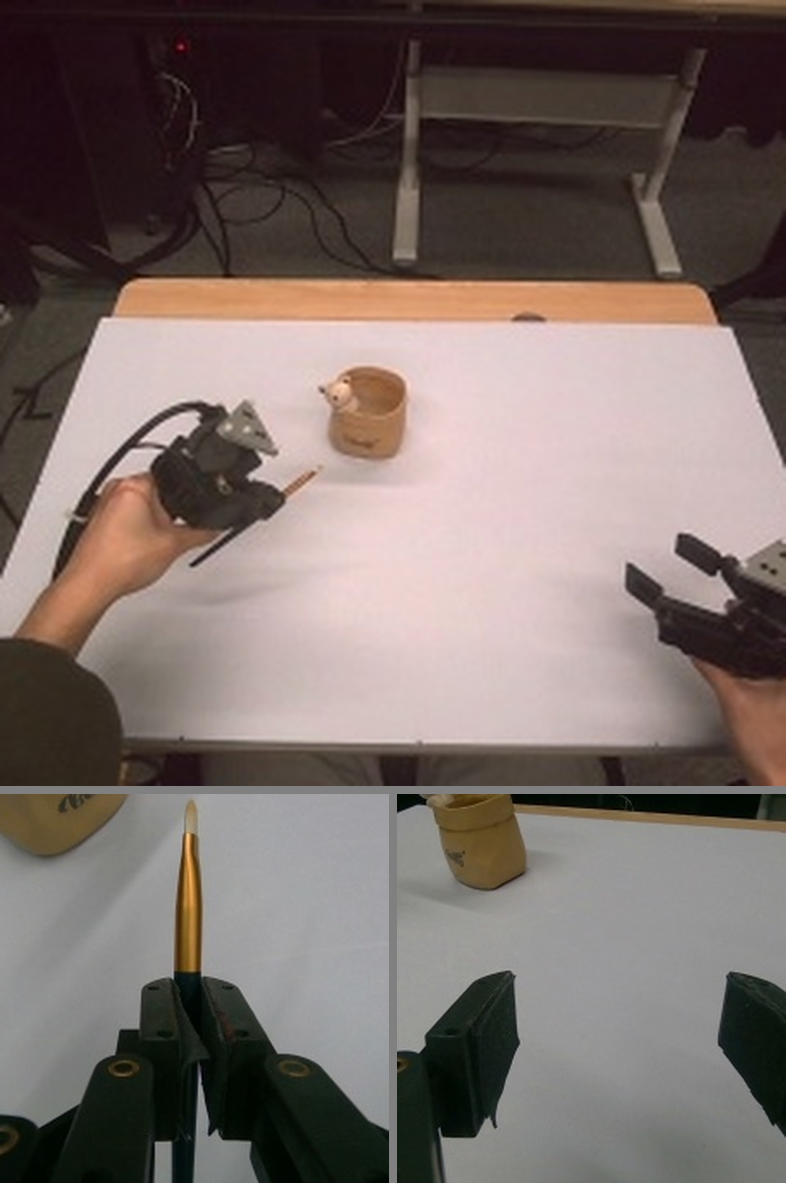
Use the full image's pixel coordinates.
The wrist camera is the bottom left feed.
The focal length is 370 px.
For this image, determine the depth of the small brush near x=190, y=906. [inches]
Approximately 4.1 in.
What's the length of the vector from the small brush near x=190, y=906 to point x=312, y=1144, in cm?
Approximately 6.9 cm.
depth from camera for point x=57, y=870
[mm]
Around 197 mm.
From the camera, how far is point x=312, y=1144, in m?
Estimated at 0.056 m.
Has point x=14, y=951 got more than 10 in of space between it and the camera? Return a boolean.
False
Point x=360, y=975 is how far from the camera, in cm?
Maybe 19.2 cm.
